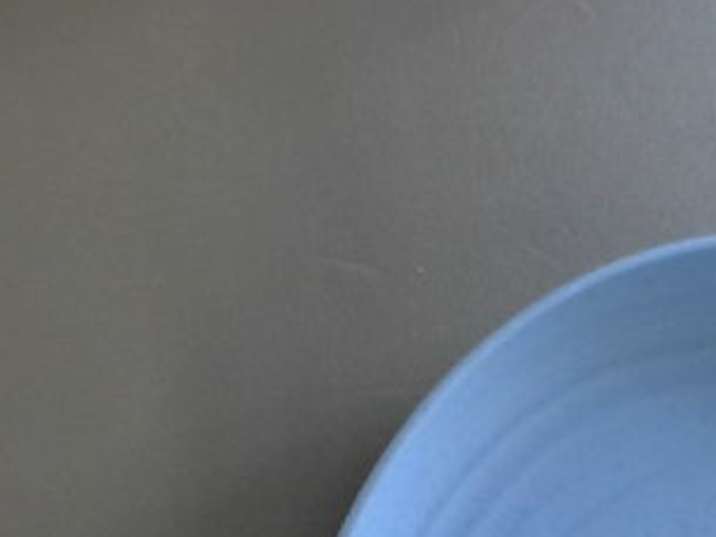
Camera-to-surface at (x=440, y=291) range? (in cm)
25.1cm.
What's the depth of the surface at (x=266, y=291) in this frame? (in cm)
23.9cm.
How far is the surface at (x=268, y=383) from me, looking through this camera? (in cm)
23.5cm.
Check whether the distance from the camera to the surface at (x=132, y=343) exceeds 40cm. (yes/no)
No.
